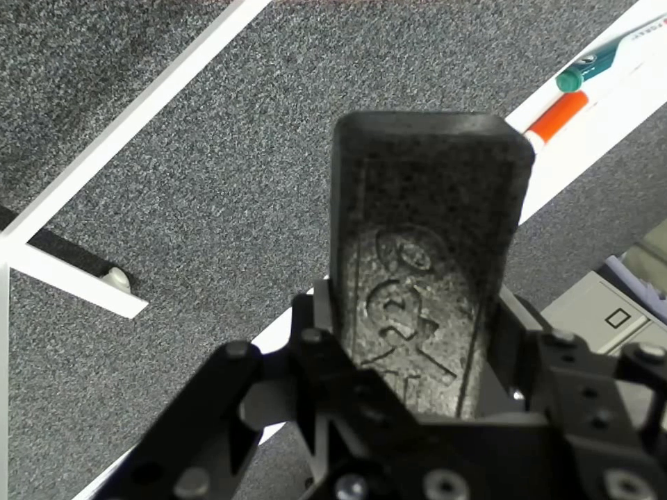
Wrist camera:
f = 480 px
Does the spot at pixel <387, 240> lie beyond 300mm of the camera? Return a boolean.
false

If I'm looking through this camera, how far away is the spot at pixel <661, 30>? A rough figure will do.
347mm

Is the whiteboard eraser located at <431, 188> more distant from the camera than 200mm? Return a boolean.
false

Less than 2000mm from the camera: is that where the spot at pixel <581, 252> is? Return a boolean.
false

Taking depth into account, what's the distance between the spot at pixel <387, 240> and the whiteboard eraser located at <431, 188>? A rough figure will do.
19mm

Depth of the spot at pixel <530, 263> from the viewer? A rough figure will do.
2224mm

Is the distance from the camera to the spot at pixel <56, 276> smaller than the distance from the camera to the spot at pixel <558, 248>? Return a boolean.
true

